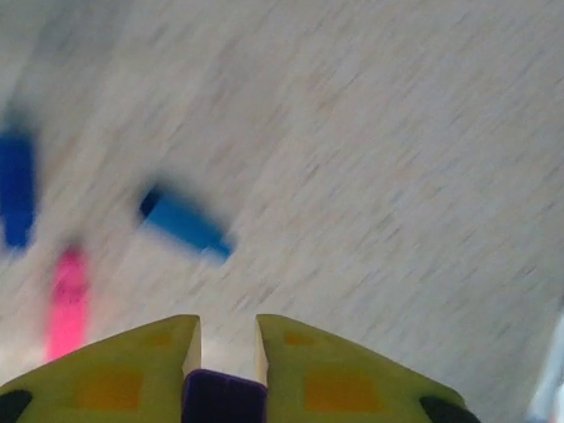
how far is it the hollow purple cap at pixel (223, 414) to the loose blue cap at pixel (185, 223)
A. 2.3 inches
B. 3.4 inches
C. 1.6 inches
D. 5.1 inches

B. 3.4 inches

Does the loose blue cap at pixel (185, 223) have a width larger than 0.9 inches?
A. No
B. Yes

A. No

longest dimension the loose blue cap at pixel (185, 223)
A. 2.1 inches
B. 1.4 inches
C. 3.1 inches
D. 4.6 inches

B. 1.4 inches

